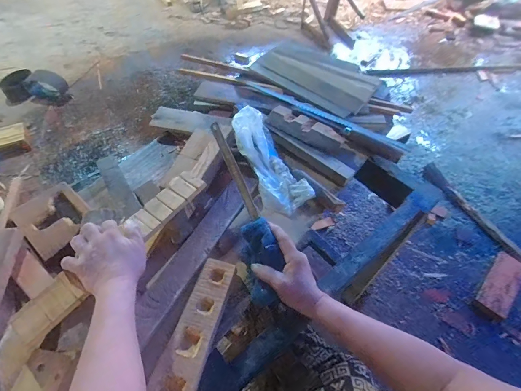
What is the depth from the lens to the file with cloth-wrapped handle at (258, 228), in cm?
47.9
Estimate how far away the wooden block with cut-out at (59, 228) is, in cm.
52.9
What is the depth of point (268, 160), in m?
0.563
